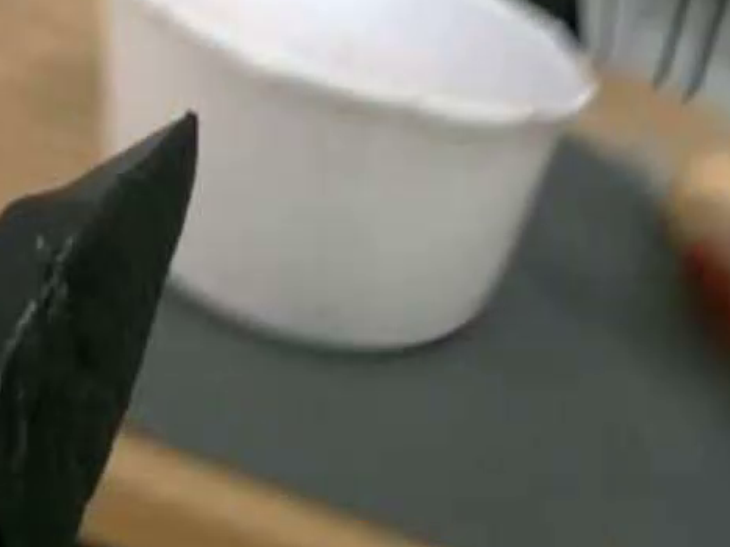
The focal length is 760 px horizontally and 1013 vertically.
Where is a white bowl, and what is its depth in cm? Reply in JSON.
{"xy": [383, 100], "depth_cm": 25.2}
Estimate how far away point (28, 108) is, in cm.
38.4
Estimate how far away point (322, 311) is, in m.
0.294
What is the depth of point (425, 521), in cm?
25.8
